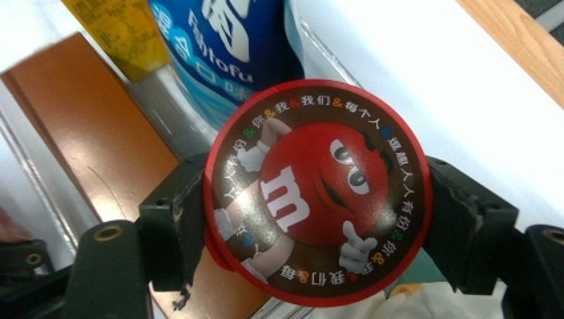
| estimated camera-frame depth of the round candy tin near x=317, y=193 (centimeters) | 8 |
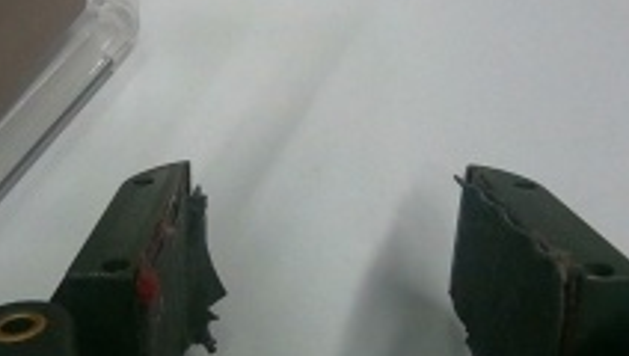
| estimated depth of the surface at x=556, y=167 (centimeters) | 14 |
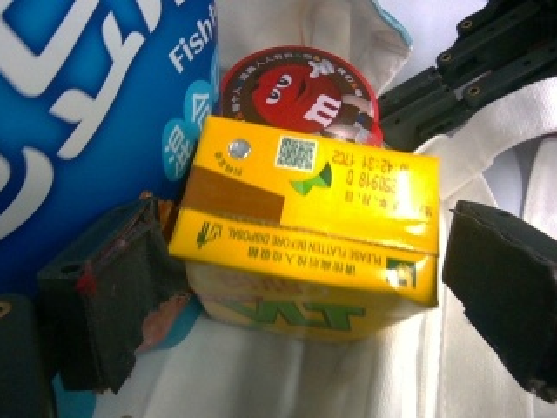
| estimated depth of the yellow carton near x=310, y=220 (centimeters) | 9 |
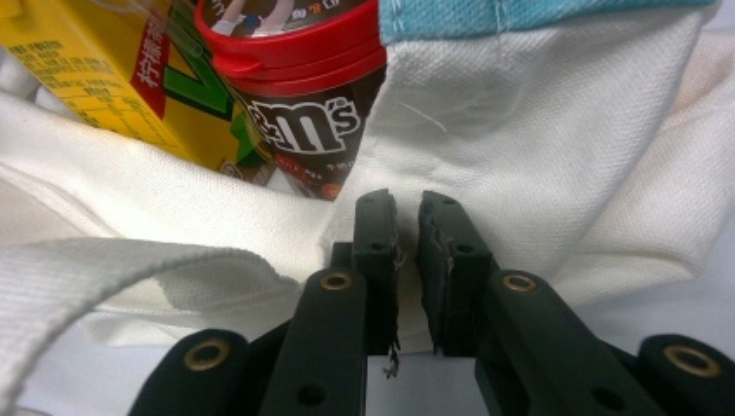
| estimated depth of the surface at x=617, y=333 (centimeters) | 11 |
